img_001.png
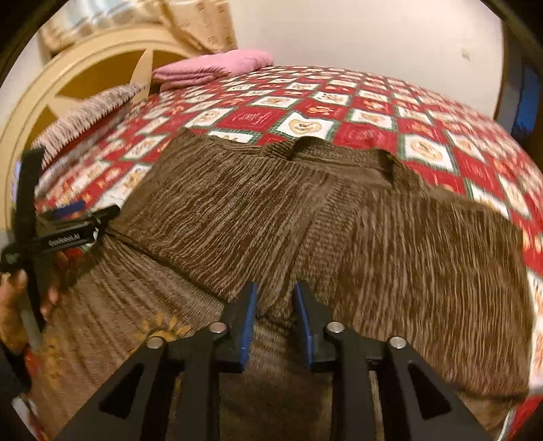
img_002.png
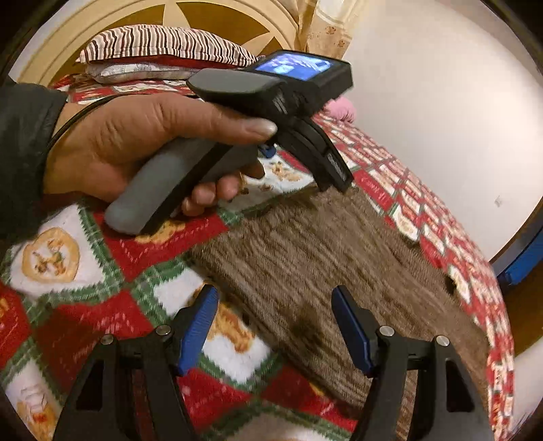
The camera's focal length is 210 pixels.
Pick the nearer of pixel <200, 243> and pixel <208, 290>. pixel <208, 290>
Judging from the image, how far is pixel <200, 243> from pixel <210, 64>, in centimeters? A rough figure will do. 63
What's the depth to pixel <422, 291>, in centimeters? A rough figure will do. 21
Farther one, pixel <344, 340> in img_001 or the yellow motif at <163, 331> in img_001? yellow motif at <163, 331> in img_001
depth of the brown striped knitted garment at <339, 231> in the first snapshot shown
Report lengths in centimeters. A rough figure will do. 15
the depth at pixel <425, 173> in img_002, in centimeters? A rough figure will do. 147
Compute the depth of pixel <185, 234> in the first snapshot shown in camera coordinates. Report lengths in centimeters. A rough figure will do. 16
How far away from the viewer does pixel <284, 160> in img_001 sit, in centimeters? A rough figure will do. 21
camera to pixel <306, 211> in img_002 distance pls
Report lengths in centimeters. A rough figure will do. 20
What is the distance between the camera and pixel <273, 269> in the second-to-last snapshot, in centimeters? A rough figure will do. 13
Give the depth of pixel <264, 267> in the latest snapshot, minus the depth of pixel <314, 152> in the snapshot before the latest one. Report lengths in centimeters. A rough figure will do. -9
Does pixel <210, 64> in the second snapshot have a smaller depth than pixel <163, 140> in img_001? nope
